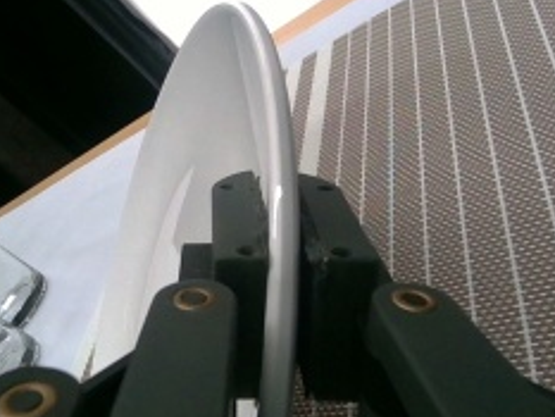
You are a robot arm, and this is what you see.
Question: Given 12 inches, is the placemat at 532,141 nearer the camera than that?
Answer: Yes

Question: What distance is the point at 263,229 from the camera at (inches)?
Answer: Approx. 3.5 inches

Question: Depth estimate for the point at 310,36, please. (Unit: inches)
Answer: Approx. 13.4 inches

